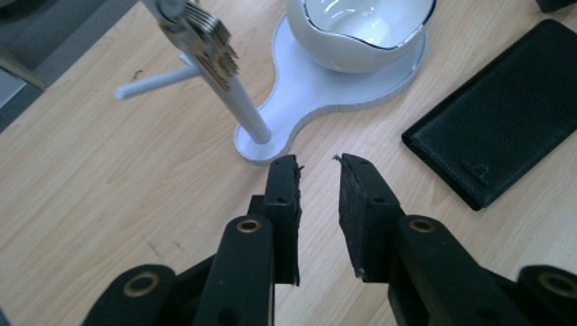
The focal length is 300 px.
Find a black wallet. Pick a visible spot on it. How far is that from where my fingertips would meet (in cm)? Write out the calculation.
Where the fingertips would meet: pixel (313, 182), depth ≈ 11.4 cm
Black wallet: pixel (497, 125), depth ≈ 26.2 cm
Forward = object depth - fingertip depth = 26.2 - 11.4 = 14.8 cm
Right of the fingertips ≈ 17.7 cm
Down from the fingertips ≈ -4.1 cm
Total distance = √(forward² + right² + down²) = √(14.8² + 17.7² + (-4.1)²) = 23.4 cm
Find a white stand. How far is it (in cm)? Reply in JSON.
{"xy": [313, 91], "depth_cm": 31.0}
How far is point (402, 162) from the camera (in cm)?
28.4
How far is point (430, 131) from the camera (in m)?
0.271
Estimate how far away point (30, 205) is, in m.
0.339
